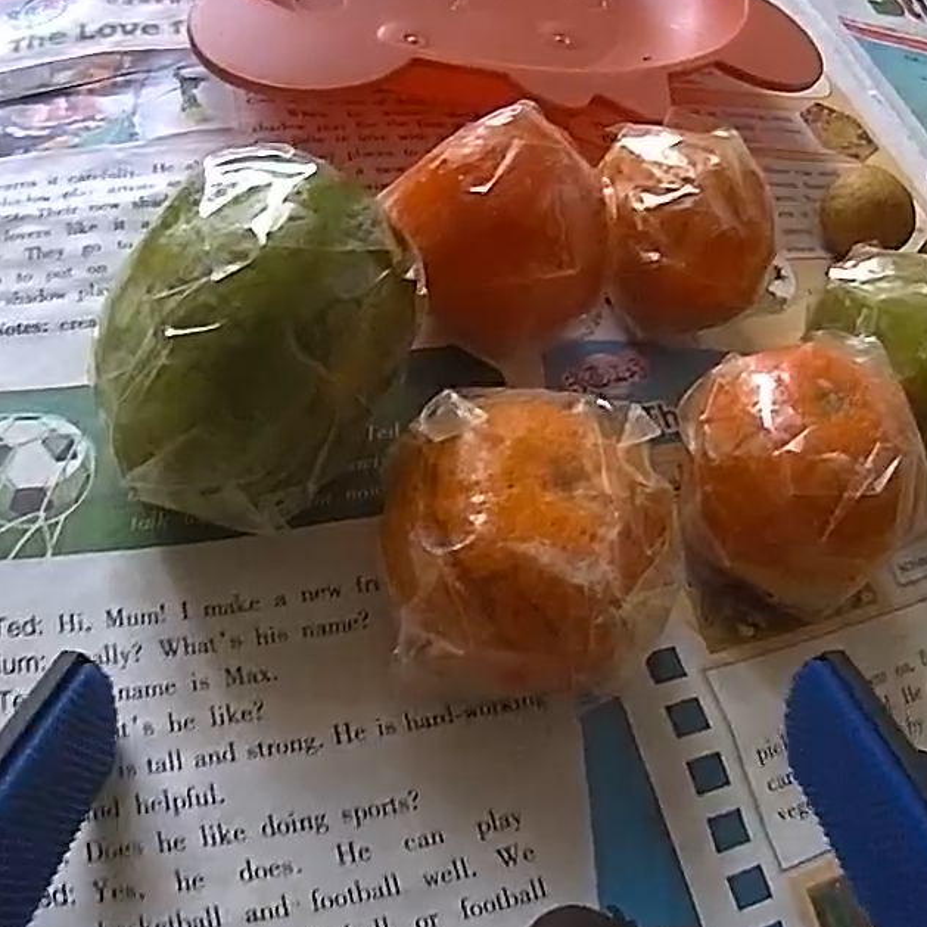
Prompt: Is the strip of image to the left of the large green fruit located at 263,314 narrower than the strip to its right? Return JSON.
Response: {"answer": "yes"}

Prompt: Laying a cloth over one half of the frame, left or right, which half leaves the large green fruit located at 263,314 uncovered? Return JSON.
Response: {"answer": "right"}

